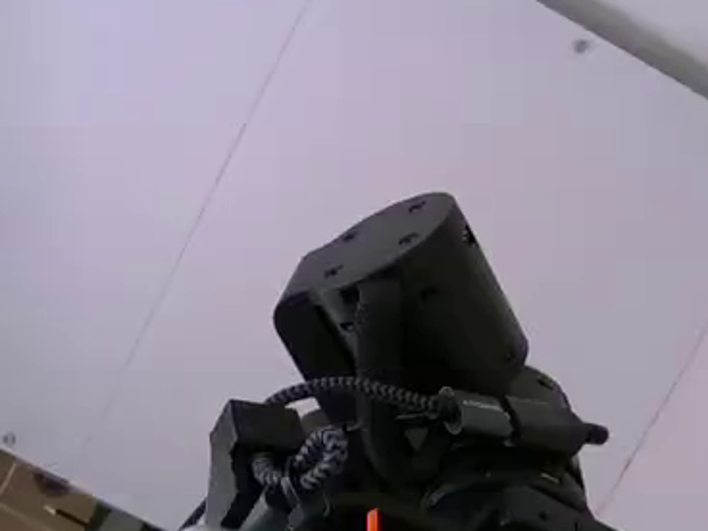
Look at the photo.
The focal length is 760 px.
Which of these two is further from the camera: the spot at pixel column 110, row 31, the spot at pixel column 276, row 495?

spot at pixel column 110, row 31

Which of these two is further from the camera: the spot at pixel column 506, row 426, the spot at pixel column 131, row 127?

spot at pixel column 131, row 127

What is the distance between the spot at pixel column 131, row 127 and the spot at pixel column 506, row 426, measured point to point (m)? Just the number.

0.764

Please give distance of the spot at pixel column 276, row 495 from the spot at pixel column 610, row 404. Give it in m. Just the number.

0.811

How far does the spot at pixel column 610, row 404 lie from the point of view of this shot (m)? Just the number.

0.900

How far is the spot at pixel column 662, row 25 from me, looking through this camera (m)? Just the number.

0.840

The spot at pixel column 701, row 304 is how far from the camera (m)? Just the number.

0.891

What distance is there between the spot at pixel column 662, row 25 and the spot at pixel column 110, row 31 (m)? Just the number.

0.623

